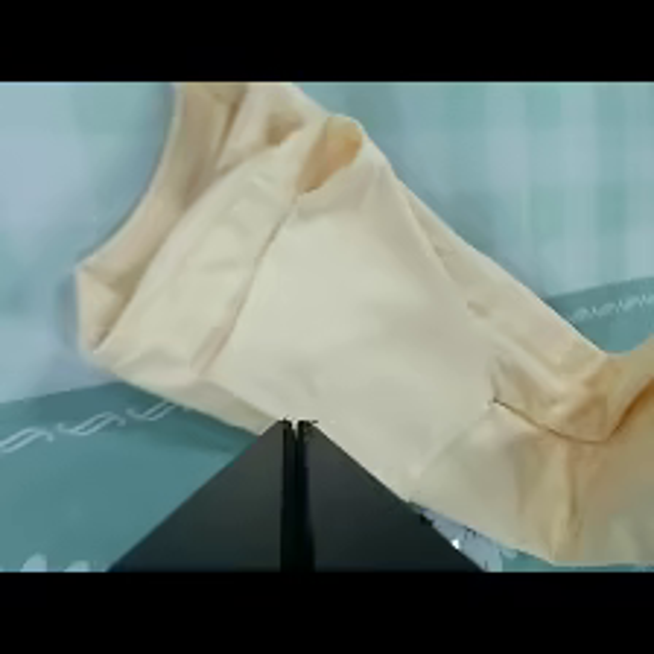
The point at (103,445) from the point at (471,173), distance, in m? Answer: ~0.290 m
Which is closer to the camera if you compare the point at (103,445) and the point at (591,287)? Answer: The point at (103,445)
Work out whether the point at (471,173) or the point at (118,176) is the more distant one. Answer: The point at (471,173)
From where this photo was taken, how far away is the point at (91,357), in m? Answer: ~0.335 m
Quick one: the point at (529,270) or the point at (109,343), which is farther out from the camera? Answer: The point at (529,270)
